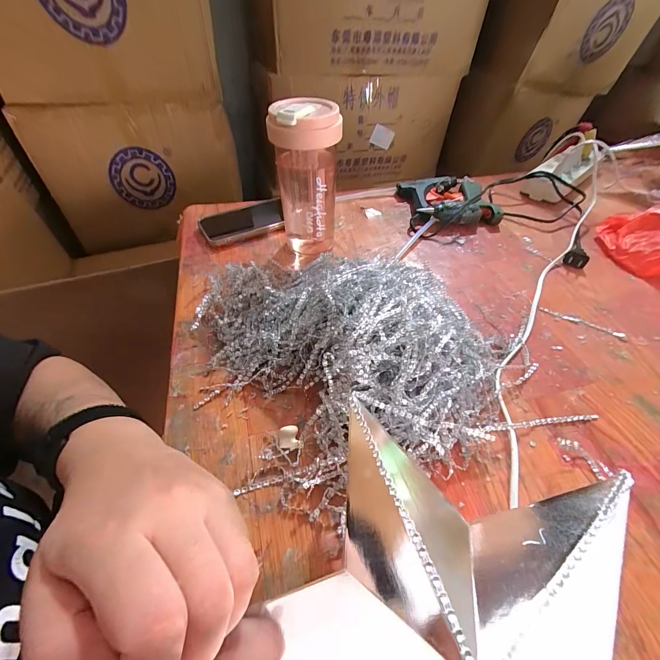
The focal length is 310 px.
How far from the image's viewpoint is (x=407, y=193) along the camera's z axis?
0.561 meters

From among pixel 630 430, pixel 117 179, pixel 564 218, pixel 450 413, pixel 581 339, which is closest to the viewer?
pixel 450 413

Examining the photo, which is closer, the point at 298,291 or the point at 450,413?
the point at 450,413

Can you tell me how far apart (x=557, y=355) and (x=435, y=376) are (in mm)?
172

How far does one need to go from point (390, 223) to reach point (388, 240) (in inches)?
1.83

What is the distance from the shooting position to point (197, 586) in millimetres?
118

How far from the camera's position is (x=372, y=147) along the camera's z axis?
1435 millimetres

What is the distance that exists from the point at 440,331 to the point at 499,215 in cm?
34.9

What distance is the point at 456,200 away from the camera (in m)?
0.508

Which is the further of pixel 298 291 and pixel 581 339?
pixel 581 339

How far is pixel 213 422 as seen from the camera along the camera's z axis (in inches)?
11.08

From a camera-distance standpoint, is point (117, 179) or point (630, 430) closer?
point (630, 430)

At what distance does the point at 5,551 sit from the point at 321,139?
0.386 m

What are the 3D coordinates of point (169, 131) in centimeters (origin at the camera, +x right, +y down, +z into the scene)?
(-52.0, -64.4, 100.6)

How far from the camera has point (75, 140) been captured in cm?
90.7

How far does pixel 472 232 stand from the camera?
0.499 m

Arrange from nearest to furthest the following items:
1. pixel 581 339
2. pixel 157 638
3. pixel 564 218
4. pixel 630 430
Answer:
pixel 157 638 < pixel 630 430 < pixel 581 339 < pixel 564 218

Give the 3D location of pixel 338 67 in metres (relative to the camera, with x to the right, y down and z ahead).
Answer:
(0.033, -1.036, 1.227)

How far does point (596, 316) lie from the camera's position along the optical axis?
1.239 feet

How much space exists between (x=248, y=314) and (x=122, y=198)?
3.420 ft

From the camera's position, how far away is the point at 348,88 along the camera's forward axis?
1.228m

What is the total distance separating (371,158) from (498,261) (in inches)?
49.05

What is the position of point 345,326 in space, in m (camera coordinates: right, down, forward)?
(0.013, -0.003, 0.260)
